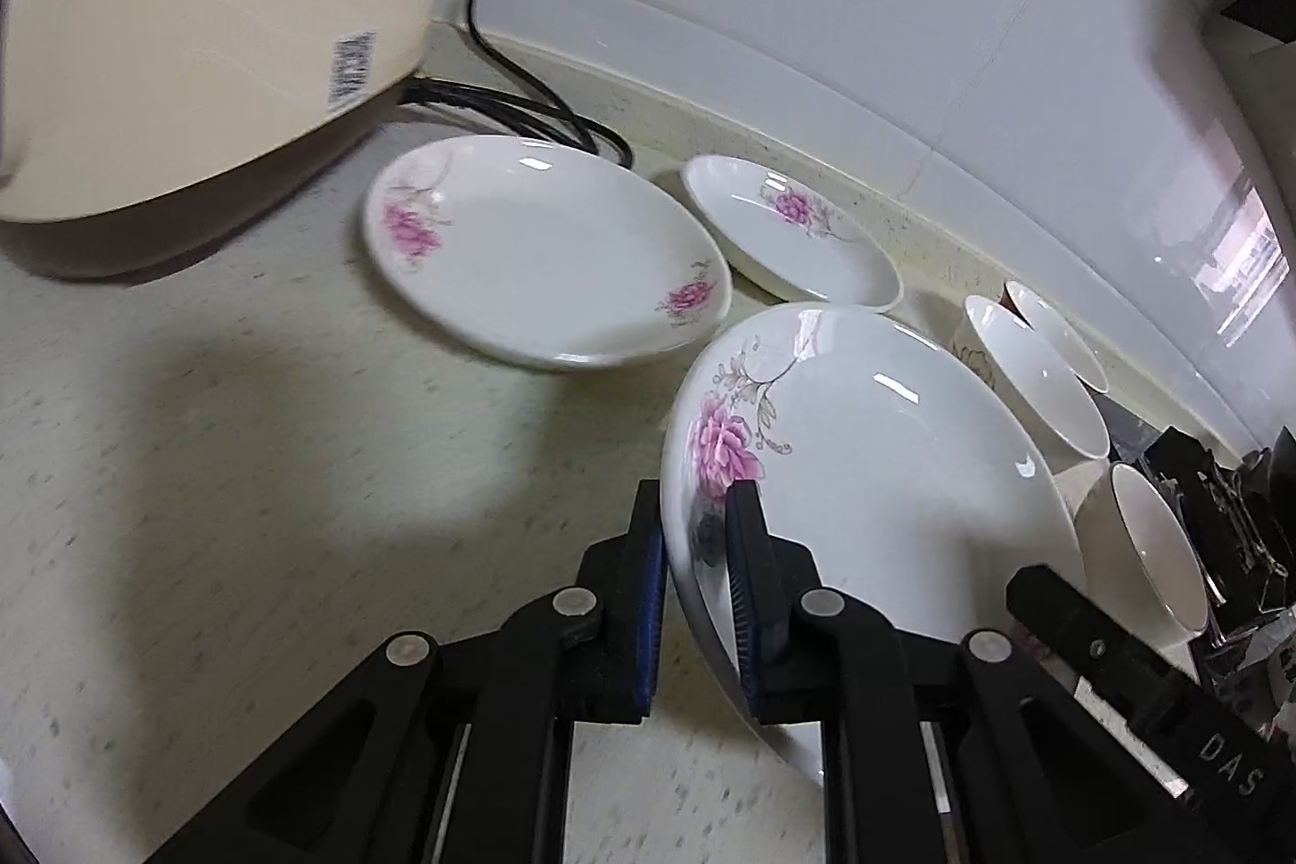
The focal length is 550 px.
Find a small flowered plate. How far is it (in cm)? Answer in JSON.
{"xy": [774, 226], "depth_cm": 34.8}
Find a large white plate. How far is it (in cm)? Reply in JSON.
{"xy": [546, 255], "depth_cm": 22.6}
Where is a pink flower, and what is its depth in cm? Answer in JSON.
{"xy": [725, 460], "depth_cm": 13.4}
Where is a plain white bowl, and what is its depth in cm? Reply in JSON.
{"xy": [1046, 311], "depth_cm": 34.0}
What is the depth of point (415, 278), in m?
0.175
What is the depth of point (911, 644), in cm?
7.1
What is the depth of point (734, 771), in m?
0.108
